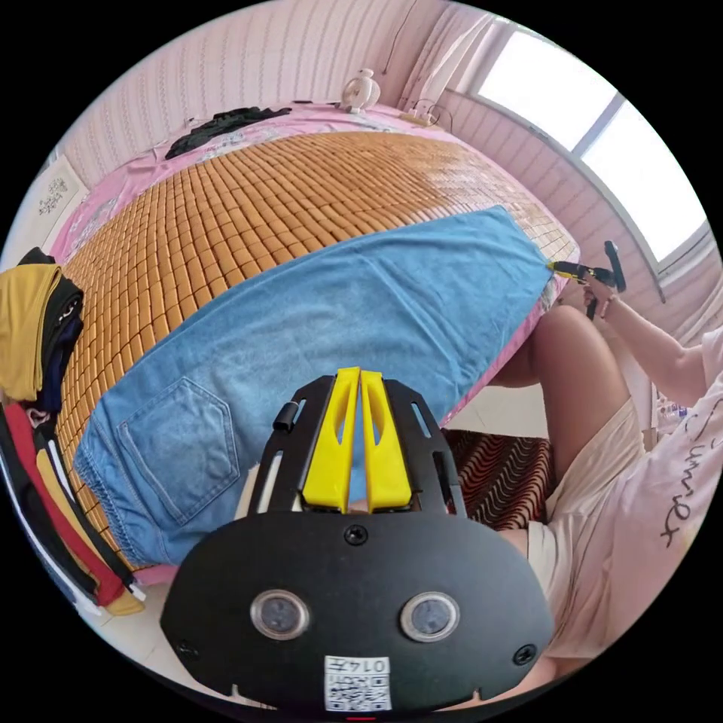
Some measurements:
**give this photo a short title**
folding jeans with handheld grippers

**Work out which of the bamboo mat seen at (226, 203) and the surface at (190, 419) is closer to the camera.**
surface at (190, 419)

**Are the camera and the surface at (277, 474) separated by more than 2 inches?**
Yep.

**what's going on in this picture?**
a person sits beside a bed with a pair of blue jeans laid out on a tiled brown mat, with yellow-tipped grippers reaching toward the jeans and other folded clothes nearby.

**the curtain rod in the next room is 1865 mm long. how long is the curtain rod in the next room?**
1865 mm

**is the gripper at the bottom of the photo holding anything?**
its yellow fingers are over the blue jeans, but it's hard to tell if they're gripping the fabric.

